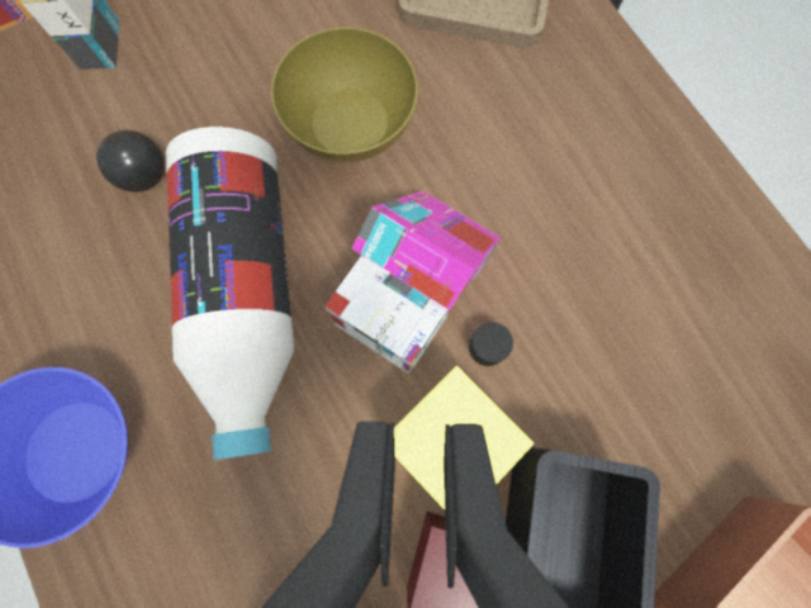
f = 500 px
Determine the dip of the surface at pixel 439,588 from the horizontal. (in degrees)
0
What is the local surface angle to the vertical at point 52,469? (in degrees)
90
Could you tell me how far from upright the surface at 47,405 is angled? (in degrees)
31
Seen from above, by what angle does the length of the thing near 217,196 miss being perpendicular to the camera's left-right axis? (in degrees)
11
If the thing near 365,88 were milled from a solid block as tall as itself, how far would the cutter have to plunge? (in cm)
4
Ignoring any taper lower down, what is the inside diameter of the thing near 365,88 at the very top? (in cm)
9
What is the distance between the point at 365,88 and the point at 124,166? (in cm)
17
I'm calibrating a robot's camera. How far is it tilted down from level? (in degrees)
76
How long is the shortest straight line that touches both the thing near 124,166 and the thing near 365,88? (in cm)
8
